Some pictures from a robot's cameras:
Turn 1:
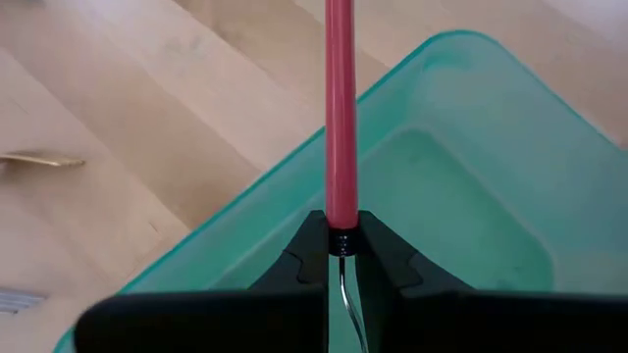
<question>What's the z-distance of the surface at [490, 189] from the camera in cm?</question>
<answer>Roughly 16.6 cm from the viewpoint.</answer>
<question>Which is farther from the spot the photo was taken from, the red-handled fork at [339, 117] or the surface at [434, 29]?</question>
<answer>Looks like the surface at [434, 29].</answer>
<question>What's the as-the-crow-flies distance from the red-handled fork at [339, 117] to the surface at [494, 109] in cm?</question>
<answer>Around 12.8 cm.</answer>
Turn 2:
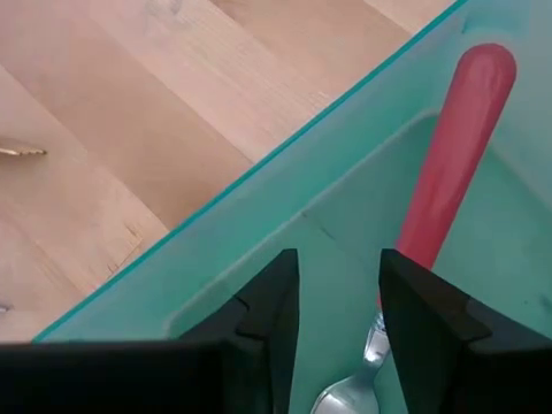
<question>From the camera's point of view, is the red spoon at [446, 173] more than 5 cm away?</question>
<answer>Yep.</answer>
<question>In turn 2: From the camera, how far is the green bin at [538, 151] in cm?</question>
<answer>Depth: 15.2 cm.</answer>
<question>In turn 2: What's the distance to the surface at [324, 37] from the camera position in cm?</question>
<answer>17.6 cm from the camera.</answer>
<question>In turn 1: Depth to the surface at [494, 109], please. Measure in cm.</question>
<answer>The camera is 17.6 cm from the surface at [494, 109].</answer>
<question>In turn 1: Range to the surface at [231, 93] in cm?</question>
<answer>It's roughly 18.7 cm from the lens.</answer>
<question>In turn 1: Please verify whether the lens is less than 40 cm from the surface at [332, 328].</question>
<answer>Yep.</answer>
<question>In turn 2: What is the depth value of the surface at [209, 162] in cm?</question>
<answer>Roughly 17.5 cm from the viewpoint.</answer>
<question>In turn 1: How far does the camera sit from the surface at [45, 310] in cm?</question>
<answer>16.6 cm, roughly.</answer>
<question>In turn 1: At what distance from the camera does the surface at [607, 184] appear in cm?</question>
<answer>Depth: 16.3 cm.</answer>
